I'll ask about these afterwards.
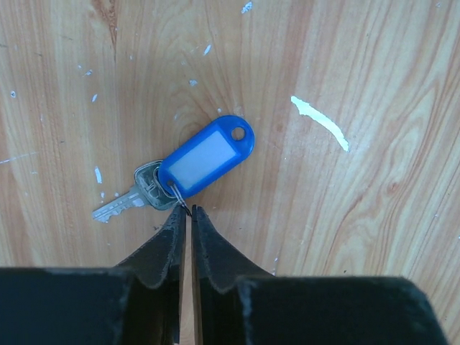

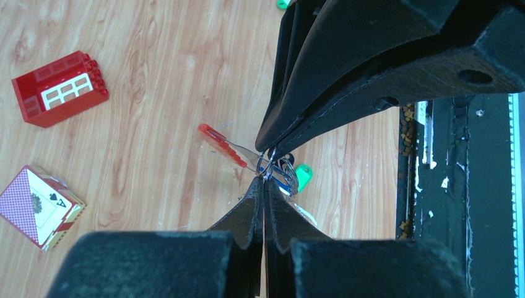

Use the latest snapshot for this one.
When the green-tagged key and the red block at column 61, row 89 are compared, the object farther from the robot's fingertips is the red block.
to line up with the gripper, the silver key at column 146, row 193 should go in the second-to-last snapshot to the right.
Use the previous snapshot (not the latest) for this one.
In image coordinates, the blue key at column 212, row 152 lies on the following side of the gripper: right.
